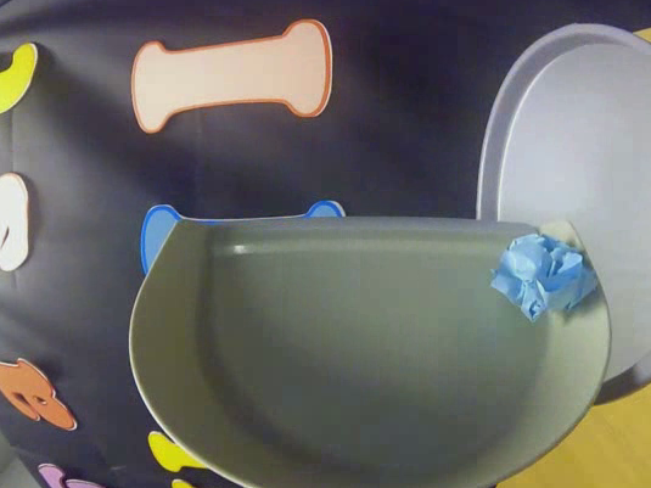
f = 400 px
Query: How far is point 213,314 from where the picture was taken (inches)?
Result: Somewhere near 6.4 in.
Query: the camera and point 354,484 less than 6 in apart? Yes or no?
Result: yes
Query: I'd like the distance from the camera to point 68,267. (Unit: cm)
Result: Looks like 59.7 cm.
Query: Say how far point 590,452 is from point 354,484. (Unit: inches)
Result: About 18.6 in, straight-line.
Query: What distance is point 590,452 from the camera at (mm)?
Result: Roughly 355 mm.
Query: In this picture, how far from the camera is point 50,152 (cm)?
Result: That's 58.6 cm.
